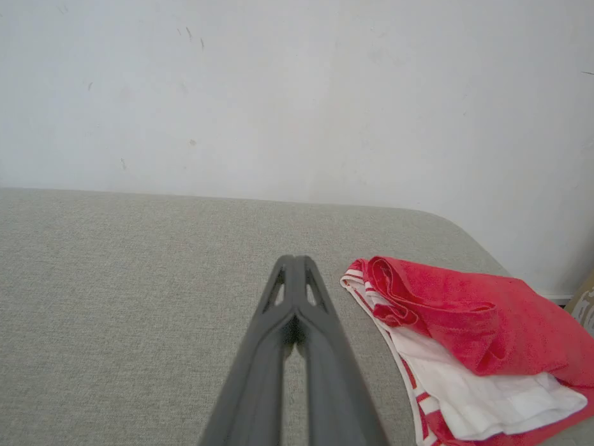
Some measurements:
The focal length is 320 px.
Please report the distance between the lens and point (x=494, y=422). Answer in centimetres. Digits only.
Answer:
18.8
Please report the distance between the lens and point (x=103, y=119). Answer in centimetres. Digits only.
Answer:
51.5
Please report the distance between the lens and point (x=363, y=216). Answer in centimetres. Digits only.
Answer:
45.3
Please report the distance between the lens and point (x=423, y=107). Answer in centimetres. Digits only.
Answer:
52.5
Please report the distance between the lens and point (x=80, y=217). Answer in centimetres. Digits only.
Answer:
35.7
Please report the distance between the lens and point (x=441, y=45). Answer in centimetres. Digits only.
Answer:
47.5
